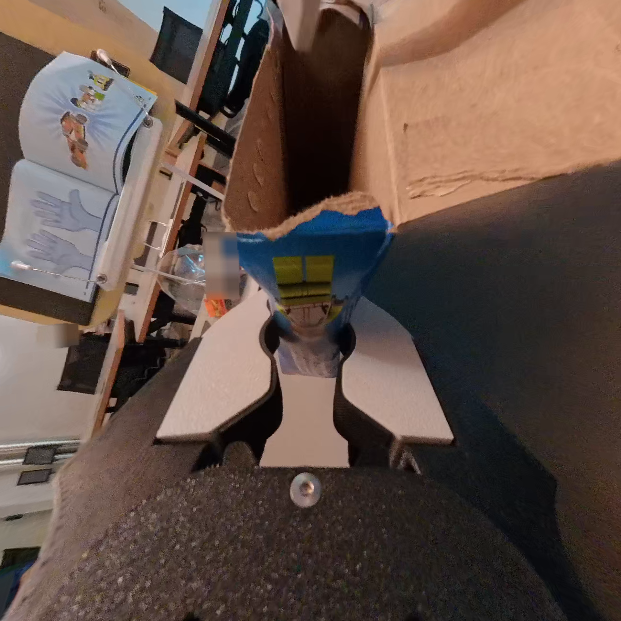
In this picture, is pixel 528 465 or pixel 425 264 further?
pixel 425 264

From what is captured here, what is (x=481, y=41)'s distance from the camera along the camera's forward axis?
0.213 ft

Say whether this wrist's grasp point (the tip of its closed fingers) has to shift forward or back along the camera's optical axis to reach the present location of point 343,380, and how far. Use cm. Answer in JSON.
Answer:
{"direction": "back", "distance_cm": 6.7}

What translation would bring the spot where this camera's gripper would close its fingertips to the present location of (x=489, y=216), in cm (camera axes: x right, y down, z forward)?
(10.9, -4.8, 1.4)

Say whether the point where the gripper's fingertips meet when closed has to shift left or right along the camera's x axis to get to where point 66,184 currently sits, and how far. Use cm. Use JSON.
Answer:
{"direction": "left", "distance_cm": 27.5}

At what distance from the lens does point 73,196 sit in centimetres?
29.8

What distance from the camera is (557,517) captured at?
110 mm

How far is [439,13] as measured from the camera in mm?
80

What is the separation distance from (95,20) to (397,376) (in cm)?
582.6

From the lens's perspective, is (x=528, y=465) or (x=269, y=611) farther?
(x=528, y=465)

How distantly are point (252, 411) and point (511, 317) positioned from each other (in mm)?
142

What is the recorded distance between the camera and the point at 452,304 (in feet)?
0.534

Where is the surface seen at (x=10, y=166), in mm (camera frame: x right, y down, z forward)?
(-332, -159, 288)

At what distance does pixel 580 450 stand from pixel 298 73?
205mm

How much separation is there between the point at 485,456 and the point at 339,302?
5.1 centimetres

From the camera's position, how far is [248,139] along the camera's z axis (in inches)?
3.30

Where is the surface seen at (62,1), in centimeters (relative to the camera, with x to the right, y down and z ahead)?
(-310.4, -387.5, 326.6)

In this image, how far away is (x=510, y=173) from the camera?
51 mm

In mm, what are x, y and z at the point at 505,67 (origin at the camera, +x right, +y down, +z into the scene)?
(44, -55, 59)

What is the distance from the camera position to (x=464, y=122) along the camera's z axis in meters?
0.062

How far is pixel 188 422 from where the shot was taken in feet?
0.211

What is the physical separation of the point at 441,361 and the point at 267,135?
0.151m

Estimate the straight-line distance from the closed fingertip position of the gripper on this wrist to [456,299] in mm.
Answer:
94

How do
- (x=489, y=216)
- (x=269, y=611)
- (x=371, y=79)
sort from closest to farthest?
1. (x=269, y=611)
2. (x=371, y=79)
3. (x=489, y=216)

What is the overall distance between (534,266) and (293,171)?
139 millimetres

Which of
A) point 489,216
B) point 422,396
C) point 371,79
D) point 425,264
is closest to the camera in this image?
point 422,396

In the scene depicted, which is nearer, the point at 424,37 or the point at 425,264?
the point at 424,37
